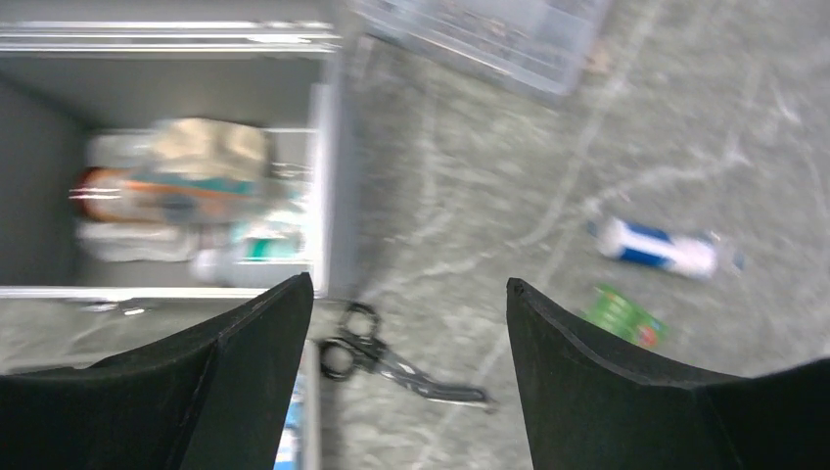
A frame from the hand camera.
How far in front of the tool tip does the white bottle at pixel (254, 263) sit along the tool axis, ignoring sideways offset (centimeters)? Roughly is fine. 12
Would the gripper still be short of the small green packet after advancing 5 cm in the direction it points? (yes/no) yes
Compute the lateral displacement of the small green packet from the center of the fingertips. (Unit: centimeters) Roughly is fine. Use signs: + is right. 16
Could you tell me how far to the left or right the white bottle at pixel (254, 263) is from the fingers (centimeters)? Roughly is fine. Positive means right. -13
